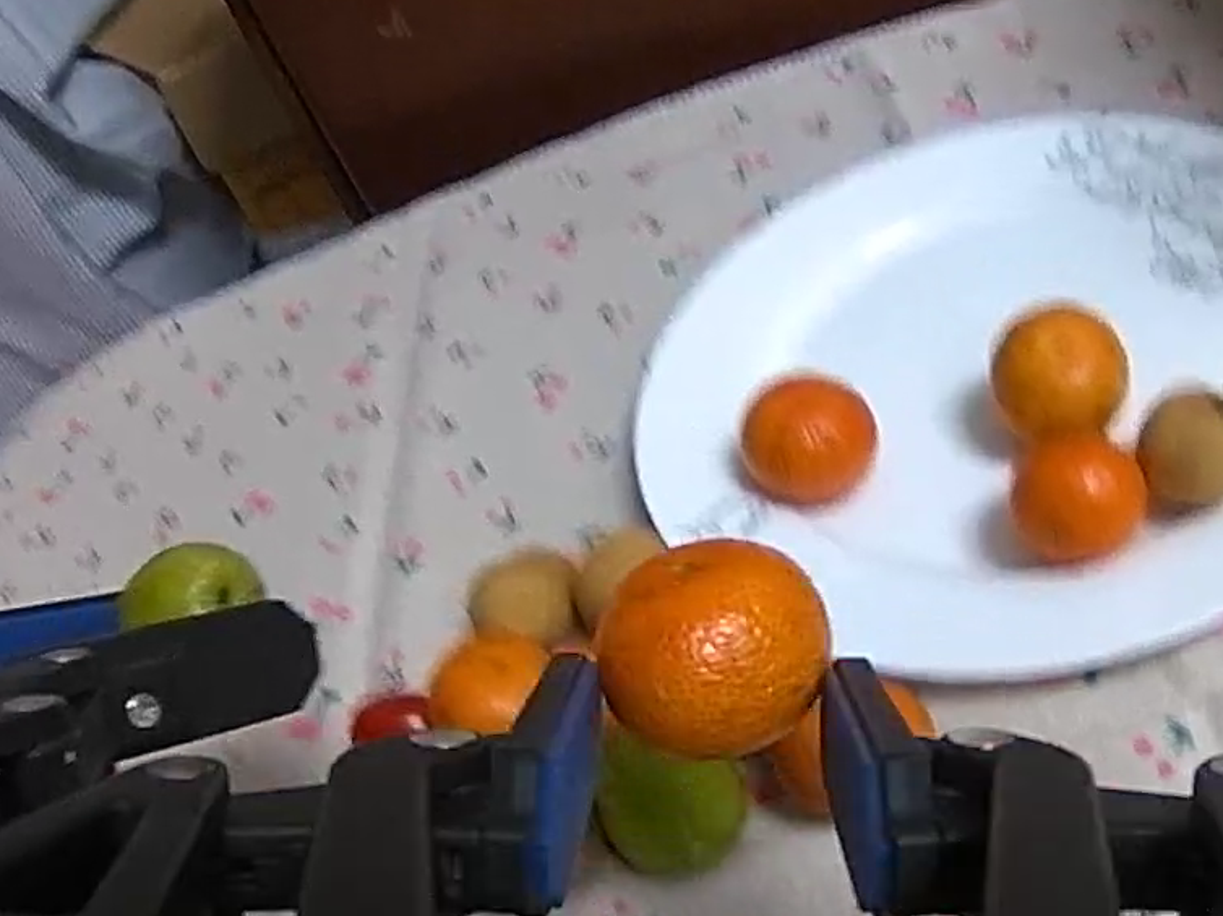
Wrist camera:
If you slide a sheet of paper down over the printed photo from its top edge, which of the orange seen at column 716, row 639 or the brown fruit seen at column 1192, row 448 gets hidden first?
the brown fruit
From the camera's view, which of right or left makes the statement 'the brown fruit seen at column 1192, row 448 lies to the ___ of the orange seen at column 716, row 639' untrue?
left
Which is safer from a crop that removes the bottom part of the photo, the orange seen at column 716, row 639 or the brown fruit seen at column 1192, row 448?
the brown fruit
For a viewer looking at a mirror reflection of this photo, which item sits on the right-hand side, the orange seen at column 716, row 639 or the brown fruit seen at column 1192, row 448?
the orange
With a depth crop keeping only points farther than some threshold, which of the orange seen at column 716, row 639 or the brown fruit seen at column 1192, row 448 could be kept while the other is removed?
the brown fruit
